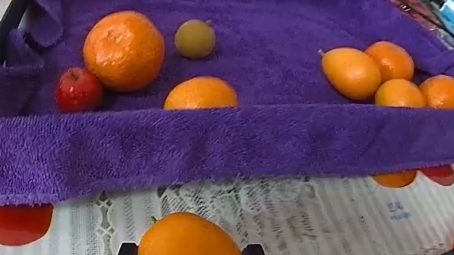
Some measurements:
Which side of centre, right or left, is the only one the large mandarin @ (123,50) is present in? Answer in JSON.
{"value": "left"}
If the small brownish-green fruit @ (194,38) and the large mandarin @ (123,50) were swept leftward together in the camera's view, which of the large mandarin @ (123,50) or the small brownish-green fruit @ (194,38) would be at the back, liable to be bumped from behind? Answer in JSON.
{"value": "the small brownish-green fruit"}
